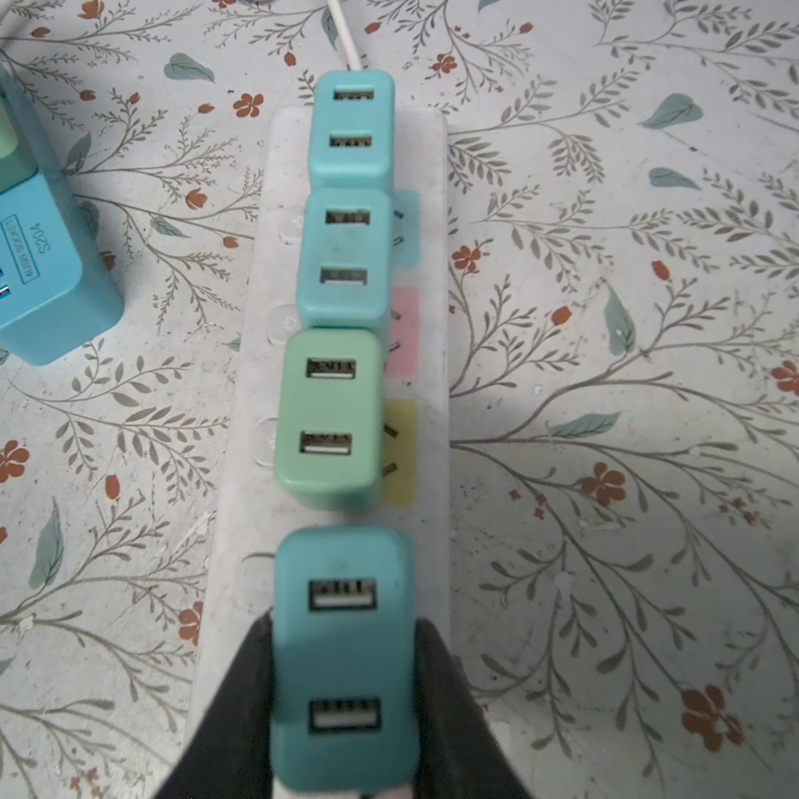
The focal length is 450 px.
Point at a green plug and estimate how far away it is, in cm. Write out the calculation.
Location: (330, 421)
Edge pixels: (279, 415), (383, 419)
Size in pixels = √((383 − 279)² + (419 − 415)²) = 104 px
Actual size ≈ 2.5 cm
Distance from the camera = focal length × actual size ÷ size in pixels = 450 × 2.5 ÷ 104 = 10.8 cm
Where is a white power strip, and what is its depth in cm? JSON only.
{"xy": [428, 277], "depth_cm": 17.1}
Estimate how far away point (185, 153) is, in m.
0.23
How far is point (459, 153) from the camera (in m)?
0.22
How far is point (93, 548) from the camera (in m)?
0.18
